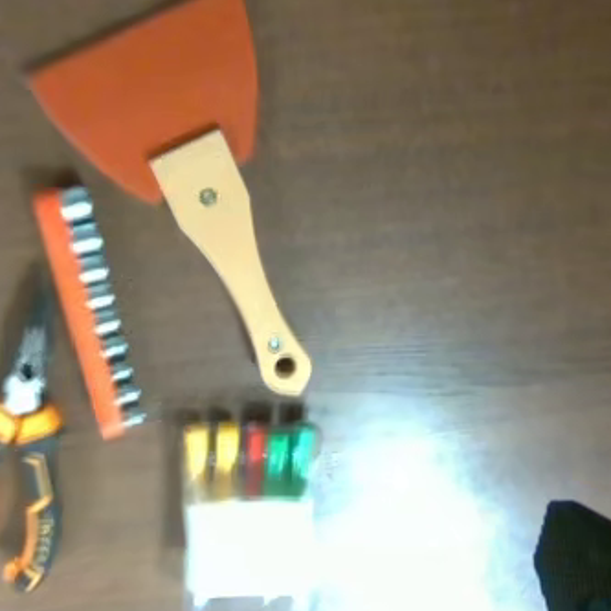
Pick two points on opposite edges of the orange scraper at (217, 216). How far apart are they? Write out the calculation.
Actual size ≈ 18.2 cm
Endpoints: (130, 29), (300, 393)
Size in pixels = √((300 − 130)² + (393 − 29)²) = 402 px
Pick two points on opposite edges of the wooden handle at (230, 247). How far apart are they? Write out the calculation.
Actual size ≈ 12.9 cm
Endpoints: (185, 145), (296, 395)
Size in pixels = √((296 − 185)² + (395 − 145)²) = 274 px
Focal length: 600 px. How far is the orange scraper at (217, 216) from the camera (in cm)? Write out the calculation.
Distance from the camera = focal length × actual size ÷ size in pixels = 600 × 18.2 ÷ 402 = 27.2 cm
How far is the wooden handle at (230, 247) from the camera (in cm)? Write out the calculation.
Distance from the camera = focal length × actual size ÷ size in pixels = 600 × 12.9 ÷ 274 = 28.2 cm
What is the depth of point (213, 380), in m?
0.304
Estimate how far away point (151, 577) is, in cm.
33.2
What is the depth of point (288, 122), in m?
0.274
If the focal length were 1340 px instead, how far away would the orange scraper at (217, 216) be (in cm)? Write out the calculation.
Distance from the camera = focal length × actual size ÷ size in pixels = 1340 × 18.2 ÷ 402 = 60.7 cm
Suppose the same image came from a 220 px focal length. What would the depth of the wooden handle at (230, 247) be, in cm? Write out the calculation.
Distance from the camera = focal length × actual size ÷ size in pixels = 220 × 12.9 ÷ 274 = 10.4 cm
